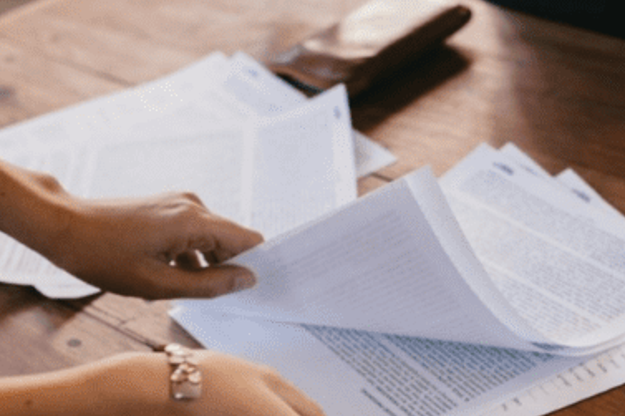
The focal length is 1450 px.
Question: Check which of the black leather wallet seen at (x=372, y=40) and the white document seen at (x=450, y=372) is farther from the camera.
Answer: The black leather wallet.

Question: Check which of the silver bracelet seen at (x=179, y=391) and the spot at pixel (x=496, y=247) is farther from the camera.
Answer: The spot at pixel (x=496, y=247).

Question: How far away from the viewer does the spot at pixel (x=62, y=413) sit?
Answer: About 62.8 cm.

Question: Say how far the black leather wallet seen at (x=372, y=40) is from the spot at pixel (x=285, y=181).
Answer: About 16.6 cm.

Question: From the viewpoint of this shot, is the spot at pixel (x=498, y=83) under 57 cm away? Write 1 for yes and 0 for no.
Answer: 0

